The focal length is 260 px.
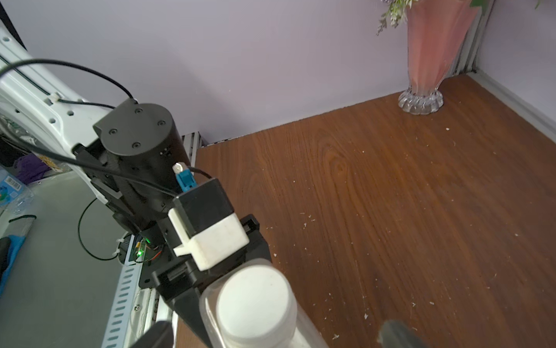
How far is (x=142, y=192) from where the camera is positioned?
23.7cm

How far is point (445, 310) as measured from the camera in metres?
0.351

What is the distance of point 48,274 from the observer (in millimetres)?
502

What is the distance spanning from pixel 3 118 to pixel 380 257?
0.533 meters

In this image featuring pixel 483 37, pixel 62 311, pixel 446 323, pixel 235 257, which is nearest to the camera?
pixel 235 257

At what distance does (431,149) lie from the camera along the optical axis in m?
0.540

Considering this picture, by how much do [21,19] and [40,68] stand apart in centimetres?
35.3

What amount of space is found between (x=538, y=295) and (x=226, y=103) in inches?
25.05

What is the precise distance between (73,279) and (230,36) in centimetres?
55.9

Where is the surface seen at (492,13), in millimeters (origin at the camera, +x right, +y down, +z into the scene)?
(457, -320, 596)

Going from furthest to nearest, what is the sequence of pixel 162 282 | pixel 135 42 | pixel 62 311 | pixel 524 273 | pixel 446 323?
pixel 135 42, pixel 62 311, pixel 524 273, pixel 446 323, pixel 162 282

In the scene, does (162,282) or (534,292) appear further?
(534,292)

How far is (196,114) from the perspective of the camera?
0.658 meters

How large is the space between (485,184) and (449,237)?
0.130 m

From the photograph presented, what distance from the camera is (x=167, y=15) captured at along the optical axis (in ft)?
1.703

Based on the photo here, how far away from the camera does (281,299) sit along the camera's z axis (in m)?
0.119

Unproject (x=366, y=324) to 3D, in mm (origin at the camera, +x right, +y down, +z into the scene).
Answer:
(121, 193, 355)

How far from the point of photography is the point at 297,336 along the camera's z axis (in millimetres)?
130

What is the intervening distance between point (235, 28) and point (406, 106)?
16.20 inches

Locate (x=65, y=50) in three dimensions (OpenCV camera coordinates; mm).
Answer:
(-439, -237, 529)

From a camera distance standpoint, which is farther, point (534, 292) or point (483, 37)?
point (483, 37)

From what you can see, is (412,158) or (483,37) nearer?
(412,158)

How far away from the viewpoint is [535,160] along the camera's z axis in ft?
1.586
